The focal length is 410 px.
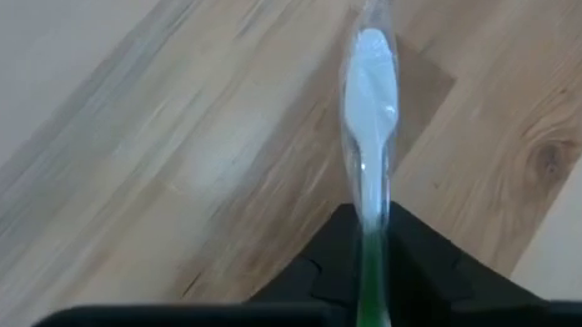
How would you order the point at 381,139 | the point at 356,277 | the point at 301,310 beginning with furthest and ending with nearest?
1. the point at 381,139
2. the point at 356,277
3. the point at 301,310

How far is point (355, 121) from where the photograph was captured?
113 mm

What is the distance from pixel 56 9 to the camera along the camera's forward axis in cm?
12.7

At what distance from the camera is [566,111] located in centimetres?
11.6

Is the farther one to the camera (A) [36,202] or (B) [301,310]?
(A) [36,202]

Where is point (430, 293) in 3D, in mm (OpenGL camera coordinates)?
(22, -20, -61)

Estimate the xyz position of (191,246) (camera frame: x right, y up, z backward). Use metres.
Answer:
(-0.027, -0.023, -0.114)

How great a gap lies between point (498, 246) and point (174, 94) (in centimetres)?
10.4

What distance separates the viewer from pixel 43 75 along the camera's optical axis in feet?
0.41

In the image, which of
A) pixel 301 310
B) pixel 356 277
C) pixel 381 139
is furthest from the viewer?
pixel 381 139

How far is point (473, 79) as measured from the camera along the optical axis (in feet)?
0.39

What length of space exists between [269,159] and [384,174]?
33 millimetres

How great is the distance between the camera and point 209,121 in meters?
0.12

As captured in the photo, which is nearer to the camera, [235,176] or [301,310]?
[301,310]

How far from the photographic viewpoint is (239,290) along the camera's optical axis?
0.367ft

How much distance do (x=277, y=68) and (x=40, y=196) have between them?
7.5 cm

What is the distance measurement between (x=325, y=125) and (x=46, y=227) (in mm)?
81

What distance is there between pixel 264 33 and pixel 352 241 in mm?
73

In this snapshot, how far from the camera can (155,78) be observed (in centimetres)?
12.3

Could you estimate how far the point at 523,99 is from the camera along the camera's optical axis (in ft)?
0.39

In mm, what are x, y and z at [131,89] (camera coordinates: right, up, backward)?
(-46, 22, -122)

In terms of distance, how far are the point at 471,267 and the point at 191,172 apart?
0.259ft

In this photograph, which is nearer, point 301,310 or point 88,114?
point 301,310
